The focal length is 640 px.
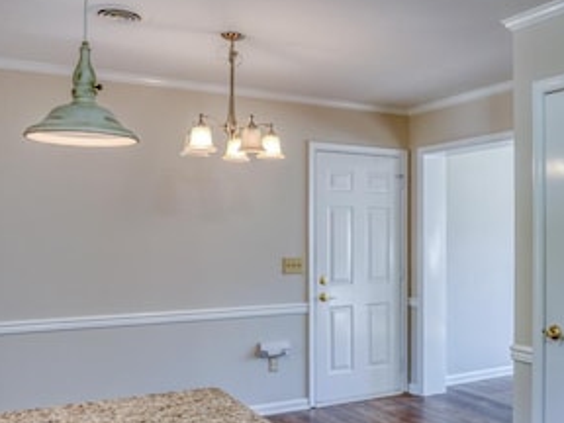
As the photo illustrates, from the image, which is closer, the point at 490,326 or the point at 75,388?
the point at 75,388

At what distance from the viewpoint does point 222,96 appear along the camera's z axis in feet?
16.5

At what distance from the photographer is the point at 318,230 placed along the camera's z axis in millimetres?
5289

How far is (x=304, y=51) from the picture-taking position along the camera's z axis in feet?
12.9

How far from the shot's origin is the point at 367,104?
17.9 feet

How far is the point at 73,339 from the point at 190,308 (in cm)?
79

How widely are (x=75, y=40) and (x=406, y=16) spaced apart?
192cm

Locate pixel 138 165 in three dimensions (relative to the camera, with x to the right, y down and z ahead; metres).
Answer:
(-0.97, -0.32, 4.73)

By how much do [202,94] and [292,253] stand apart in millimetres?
1401

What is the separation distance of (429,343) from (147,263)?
8.11 feet

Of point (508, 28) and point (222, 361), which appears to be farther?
point (222, 361)

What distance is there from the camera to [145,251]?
187 inches

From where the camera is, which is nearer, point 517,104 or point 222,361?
point 517,104

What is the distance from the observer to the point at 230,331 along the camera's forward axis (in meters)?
4.95

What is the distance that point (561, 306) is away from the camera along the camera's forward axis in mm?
2865

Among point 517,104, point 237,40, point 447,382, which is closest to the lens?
point 517,104

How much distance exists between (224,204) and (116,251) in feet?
2.75

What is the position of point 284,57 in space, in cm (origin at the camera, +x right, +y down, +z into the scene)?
(4, -96, 408)

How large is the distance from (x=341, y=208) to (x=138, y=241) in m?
1.65

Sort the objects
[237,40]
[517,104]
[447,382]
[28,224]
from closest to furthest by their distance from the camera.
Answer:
1. [517,104]
2. [237,40]
3. [28,224]
4. [447,382]

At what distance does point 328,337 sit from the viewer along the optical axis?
527 cm

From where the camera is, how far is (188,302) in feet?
15.9

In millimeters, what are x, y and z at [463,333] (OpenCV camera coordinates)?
(1750, 1183, 5902)
